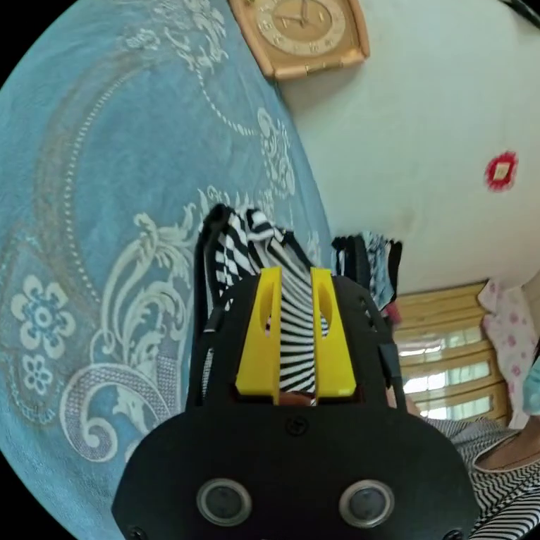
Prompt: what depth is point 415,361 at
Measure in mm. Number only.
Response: 1579

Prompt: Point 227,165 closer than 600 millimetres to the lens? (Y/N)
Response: Y

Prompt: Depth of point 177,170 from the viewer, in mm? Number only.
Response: 181

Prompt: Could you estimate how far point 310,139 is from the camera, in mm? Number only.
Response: 765

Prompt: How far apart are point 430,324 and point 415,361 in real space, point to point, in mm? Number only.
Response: 443

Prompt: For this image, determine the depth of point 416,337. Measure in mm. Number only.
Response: 1680

